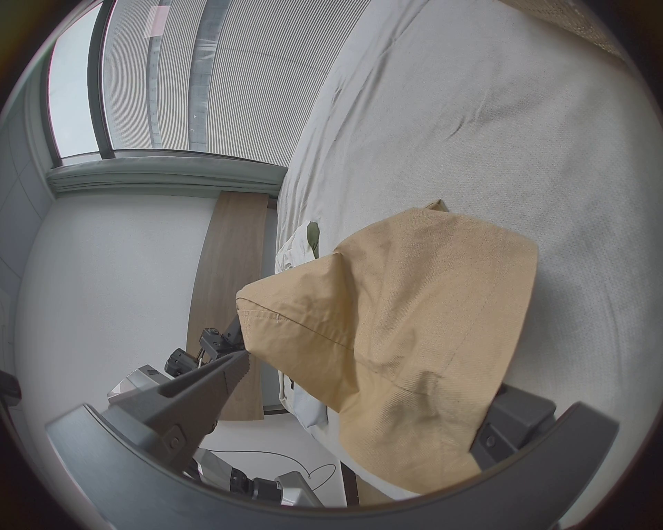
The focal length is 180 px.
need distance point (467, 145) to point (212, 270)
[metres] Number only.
1.183
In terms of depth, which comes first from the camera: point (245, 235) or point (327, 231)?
point (327, 231)
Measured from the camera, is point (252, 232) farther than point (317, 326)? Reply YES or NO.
YES.
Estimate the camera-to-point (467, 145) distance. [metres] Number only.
0.128
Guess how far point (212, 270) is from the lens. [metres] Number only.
0.949
